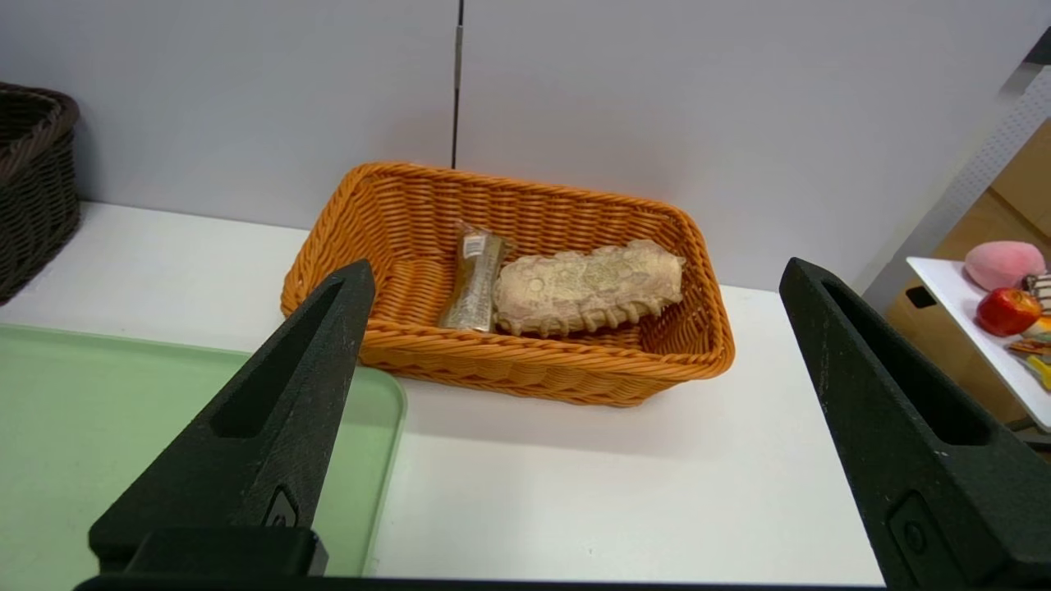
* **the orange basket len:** 29.6 cm
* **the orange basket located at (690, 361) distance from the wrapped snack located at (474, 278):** 17.3 cm
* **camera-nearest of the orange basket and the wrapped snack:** the orange basket
